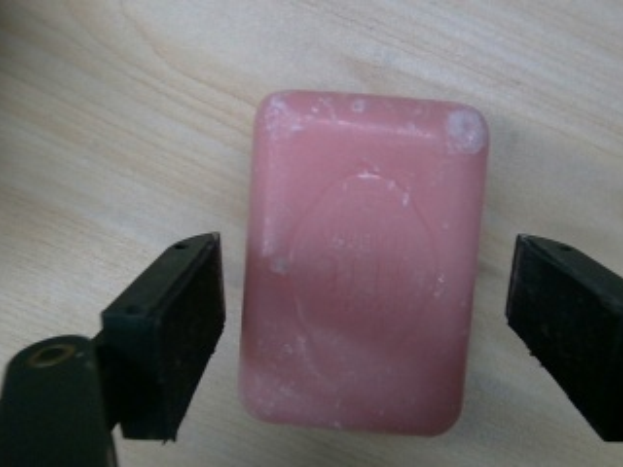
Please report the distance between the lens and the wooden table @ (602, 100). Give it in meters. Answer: It's 0.11 meters away.
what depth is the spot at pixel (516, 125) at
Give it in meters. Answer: 0.12 meters, roughly.
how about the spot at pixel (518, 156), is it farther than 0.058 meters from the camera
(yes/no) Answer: yes
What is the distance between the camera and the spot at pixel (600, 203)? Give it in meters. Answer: I'd say 0.12 meters.
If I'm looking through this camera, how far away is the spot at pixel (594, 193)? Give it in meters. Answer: Somewhere near 0.12 meters.
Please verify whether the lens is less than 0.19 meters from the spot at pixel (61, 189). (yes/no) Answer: yes
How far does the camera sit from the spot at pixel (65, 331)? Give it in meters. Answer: Looks like 0.13 meters.
